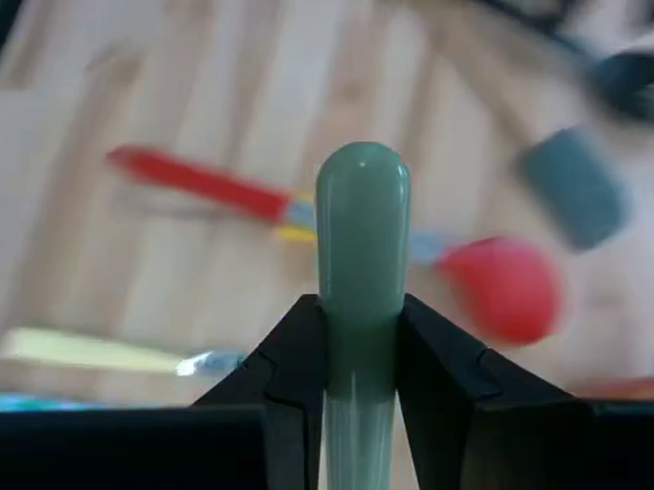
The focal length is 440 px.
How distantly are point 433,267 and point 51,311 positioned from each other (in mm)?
257

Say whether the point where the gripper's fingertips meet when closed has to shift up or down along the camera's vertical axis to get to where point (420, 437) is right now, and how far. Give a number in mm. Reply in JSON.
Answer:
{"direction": "down", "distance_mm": 18}

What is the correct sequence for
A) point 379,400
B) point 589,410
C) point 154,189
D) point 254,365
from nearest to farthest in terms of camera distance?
point 589,410 < point 254,365 < point 379,400 < point 154,189

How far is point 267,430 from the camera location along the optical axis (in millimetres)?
35

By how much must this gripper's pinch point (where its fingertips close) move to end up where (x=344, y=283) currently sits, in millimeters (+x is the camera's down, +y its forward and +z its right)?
(-10, -20, -6)

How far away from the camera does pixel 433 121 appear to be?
1.104 ft

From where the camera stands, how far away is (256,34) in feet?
1.106

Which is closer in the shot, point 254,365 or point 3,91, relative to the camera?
point 254,365

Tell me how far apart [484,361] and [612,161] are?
345 millimetres

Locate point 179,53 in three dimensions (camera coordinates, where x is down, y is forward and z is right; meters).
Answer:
(-0.143, 0.328, -0.110)

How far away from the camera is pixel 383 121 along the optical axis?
0.333m

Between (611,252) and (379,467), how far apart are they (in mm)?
304

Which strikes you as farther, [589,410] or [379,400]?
[379,400]

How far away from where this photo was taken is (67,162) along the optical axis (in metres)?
0.304

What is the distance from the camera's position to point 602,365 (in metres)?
0.313

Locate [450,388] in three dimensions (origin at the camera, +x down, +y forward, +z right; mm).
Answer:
(22, 68, 19)

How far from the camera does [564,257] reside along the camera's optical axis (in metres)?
0.325

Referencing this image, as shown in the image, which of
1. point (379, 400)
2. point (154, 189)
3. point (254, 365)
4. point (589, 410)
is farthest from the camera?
point (154, 189)

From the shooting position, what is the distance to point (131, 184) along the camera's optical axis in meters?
0.305

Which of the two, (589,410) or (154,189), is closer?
(589,410)

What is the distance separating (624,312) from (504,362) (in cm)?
31.4

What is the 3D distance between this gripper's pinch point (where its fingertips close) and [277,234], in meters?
0.206

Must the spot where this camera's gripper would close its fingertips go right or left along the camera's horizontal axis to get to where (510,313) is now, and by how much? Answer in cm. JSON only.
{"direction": "right", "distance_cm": 10.6}

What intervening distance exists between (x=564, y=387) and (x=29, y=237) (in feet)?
1.238

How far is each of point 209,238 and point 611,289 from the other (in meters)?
0.291

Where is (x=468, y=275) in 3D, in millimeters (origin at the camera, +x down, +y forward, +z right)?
(19, 273, 86)

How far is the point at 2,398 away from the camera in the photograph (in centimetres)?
27.0
